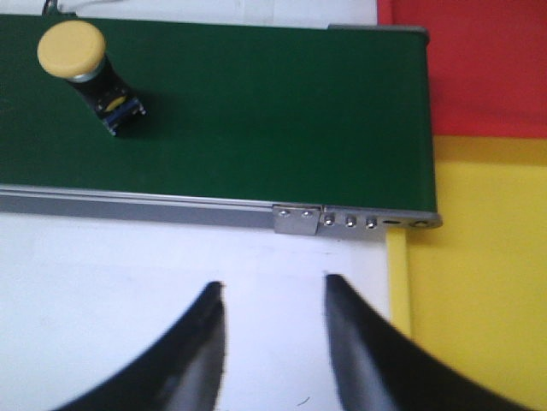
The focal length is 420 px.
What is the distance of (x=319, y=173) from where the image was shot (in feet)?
0.94

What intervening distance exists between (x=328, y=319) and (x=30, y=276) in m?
0.31

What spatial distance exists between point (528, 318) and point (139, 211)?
12.44 inches

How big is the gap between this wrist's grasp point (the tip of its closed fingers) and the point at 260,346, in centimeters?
21.7

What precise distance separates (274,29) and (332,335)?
26.9cm

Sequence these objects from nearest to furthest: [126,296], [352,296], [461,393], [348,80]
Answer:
[461,393] < [352,296] < [348,80] < [126,296]

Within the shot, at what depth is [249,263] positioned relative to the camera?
0.34 metres

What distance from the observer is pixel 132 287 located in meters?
0.34

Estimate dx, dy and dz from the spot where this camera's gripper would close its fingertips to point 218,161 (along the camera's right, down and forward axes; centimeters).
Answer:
(-4.1, -5.6, 17.5)

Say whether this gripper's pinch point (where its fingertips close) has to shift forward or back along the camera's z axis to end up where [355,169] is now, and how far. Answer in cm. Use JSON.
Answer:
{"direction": "forward", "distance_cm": 16.9}

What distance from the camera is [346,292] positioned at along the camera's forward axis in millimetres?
112

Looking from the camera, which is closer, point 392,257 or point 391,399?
point 391,399

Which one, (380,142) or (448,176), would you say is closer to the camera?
(380,142)

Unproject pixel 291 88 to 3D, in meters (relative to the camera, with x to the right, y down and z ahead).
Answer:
(0.012, -0.080, 0.310)

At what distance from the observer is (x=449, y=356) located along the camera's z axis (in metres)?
0.07

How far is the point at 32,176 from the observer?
11.53 inches

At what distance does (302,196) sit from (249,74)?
10.4cm

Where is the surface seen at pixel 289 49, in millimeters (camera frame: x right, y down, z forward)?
(10, -112, 321)

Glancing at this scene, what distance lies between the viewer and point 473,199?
34.2 centimetres

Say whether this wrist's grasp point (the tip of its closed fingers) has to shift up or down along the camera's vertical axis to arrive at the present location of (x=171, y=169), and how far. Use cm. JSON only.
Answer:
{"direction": "up", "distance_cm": 5.0}

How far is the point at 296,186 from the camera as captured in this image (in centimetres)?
28.4

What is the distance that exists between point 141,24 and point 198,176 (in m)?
0.14

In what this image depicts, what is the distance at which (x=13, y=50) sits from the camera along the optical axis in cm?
32.8

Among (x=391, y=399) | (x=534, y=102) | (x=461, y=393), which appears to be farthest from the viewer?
(x=534, y=102)

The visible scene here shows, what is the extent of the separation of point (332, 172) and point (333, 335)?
0.18 m

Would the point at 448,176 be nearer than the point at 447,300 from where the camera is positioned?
No

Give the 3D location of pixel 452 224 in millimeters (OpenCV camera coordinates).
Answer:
(141, 22, 336)
